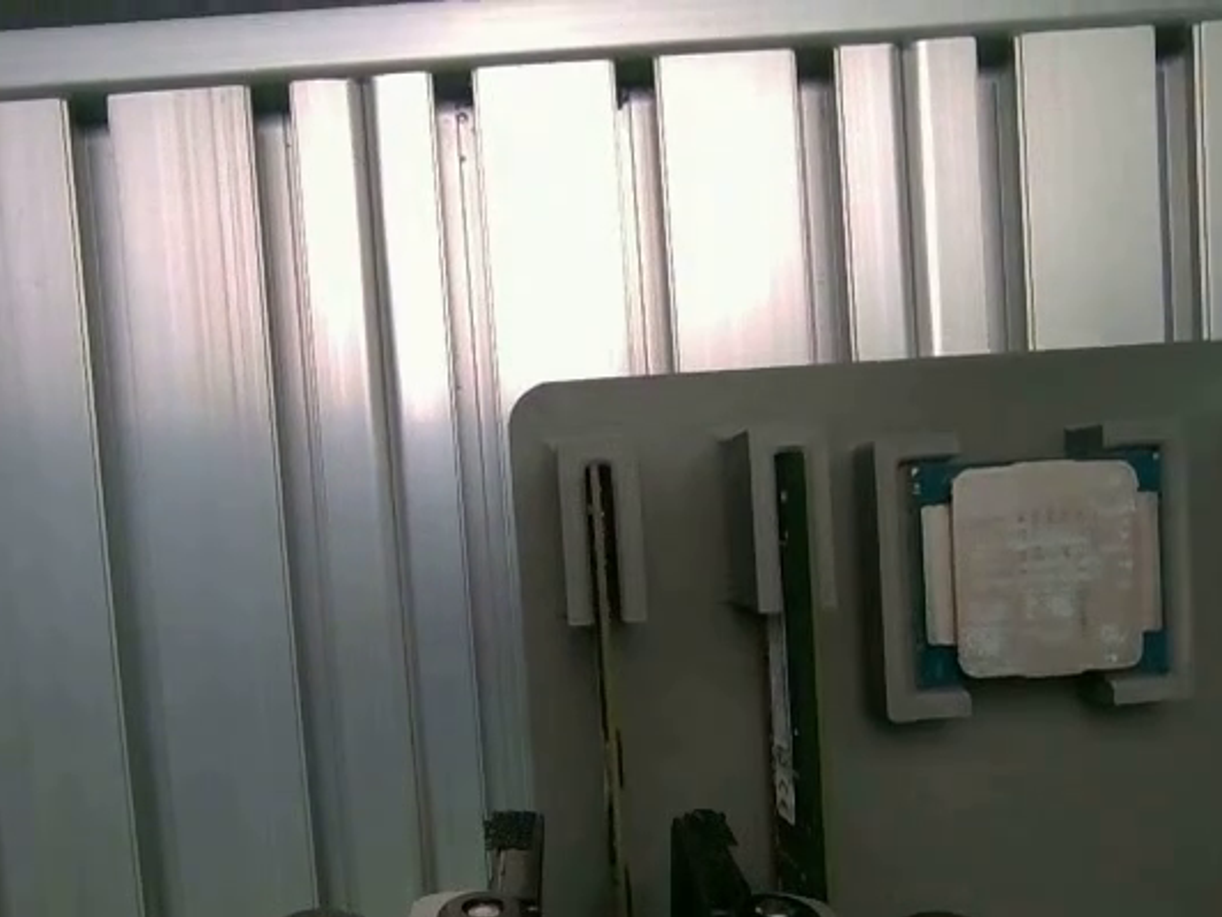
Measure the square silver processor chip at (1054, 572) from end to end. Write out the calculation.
Real size ≈ 4.3 cm
Edges: (1051, 463), (1058, 674)
Apparent size = √((1058 - 1051)² + (674 - 463)²) = 211 px
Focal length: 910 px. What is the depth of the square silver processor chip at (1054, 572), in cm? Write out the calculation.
Distance from the camera = focal length · real size / apparent size = 910 · 4.3 / 211 = 18.5 cm
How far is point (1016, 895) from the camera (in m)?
0.196
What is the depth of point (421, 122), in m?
0.194
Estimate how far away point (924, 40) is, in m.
0.196
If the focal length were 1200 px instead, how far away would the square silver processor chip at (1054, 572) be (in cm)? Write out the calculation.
Distance from the camera = focal length · real size / apparent size = 1200 · 4.3 / 211 = 24.5 cm
